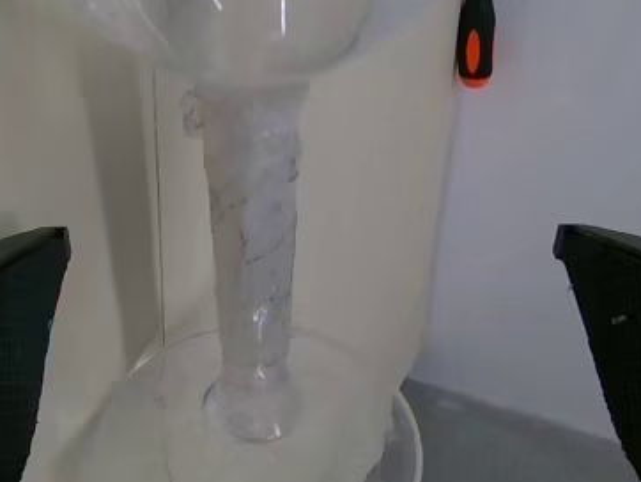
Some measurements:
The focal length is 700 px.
From the viewpoint of this photo, the stem at (254, 252) is 4.8 inches away.
Between the stem at (254, 252) and point (140, 369), the distance is 2.6 inches.
Point (454, 80) sits 23.8 inches from the camera.
For point (140, 369) versus point (50, 298), the deeper object is point (140, 369).
Measured in 3D, the distance from point (617, 316) to point (50, 298) is 2.9 inches.
